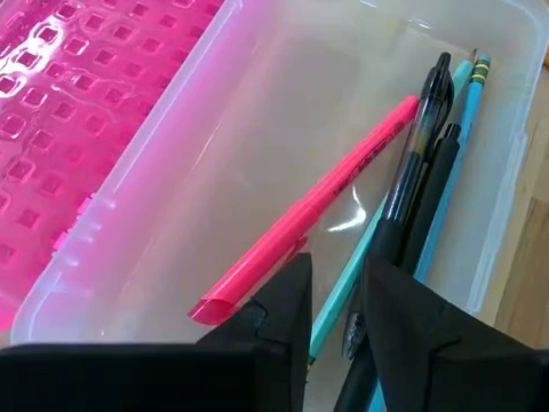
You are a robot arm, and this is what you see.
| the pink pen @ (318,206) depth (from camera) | 0.156 m |
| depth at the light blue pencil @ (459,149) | 0.160 m |
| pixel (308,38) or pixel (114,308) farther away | pixel (308,38) |
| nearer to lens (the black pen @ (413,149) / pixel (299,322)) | pixel (299,322) |
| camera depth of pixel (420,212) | 0.151 m |
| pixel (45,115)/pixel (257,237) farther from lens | pixel (45,115) |
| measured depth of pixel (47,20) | 0.205 m |
